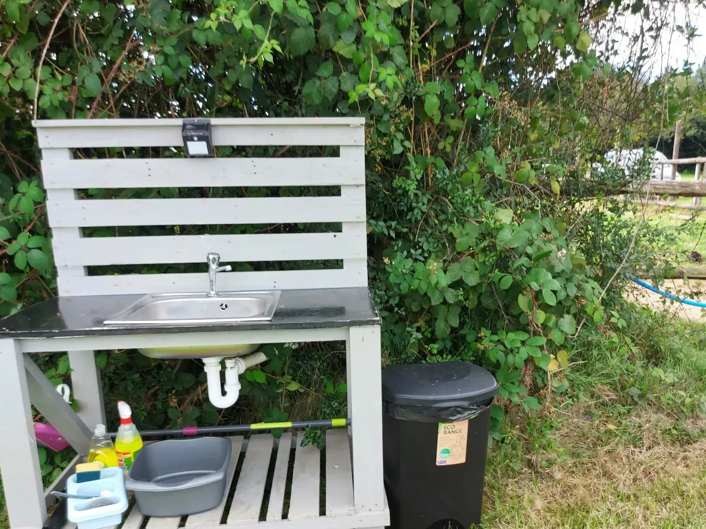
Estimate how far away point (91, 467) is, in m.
1.983
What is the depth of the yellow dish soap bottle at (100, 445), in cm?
214.1
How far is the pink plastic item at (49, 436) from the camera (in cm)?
238.9
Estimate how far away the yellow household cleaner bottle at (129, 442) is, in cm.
216.4
